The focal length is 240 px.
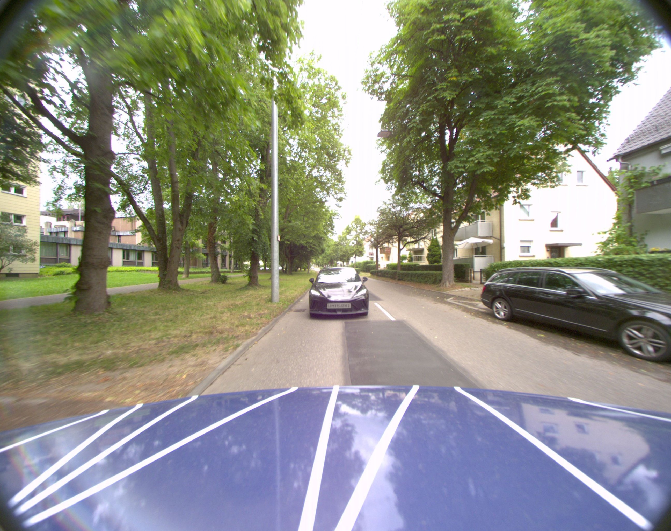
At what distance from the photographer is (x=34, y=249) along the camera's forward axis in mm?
18475

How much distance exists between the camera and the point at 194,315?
7.47 meters

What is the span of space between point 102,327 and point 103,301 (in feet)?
3.38

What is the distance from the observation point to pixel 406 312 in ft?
27.8

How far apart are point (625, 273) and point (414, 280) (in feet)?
45.1

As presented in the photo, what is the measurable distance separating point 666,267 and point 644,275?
429 mm

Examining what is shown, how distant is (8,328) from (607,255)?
20.9 metres

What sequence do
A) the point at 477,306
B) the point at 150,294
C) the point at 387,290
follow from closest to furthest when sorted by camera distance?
1. the point at 477,306
2. the point at 150,294
3. the point at 387,290

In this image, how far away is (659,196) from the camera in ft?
31.0

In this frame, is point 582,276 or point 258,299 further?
point 258,299

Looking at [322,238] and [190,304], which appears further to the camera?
[322,238]

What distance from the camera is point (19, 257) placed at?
728 inches

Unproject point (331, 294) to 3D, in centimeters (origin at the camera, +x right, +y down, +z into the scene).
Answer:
(-17, 84, 753)

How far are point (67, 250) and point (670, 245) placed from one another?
4949 centimetres

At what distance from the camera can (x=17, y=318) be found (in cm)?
681

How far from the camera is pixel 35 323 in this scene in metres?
6.35

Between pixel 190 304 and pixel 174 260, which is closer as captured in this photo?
pixel 190 304

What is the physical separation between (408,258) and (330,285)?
2890 centimetres

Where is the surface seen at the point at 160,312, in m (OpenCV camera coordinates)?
(-5.99, 1.50, 7.99)

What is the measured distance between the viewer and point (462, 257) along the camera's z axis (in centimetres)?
2405

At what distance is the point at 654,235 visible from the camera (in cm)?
1042

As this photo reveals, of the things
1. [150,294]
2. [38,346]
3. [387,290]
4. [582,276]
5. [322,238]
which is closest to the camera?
[38,346]

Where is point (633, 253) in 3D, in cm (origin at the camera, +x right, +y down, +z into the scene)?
(1221, -59, 970)
